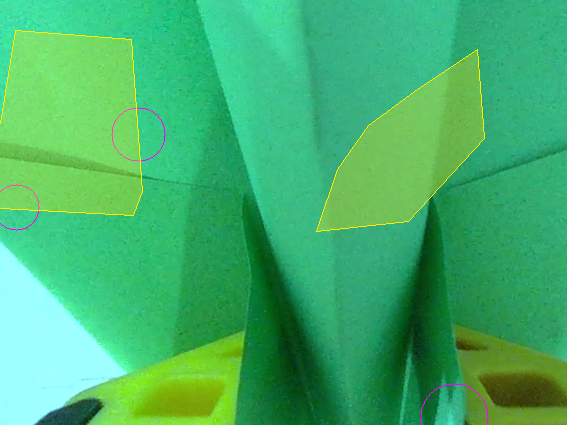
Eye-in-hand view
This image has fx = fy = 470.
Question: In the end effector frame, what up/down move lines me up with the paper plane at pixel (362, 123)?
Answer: 0.05 m up in the tool frame.

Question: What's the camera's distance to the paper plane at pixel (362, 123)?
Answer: The camera is 0.06 m from the paper plane at pixel (362, 123).

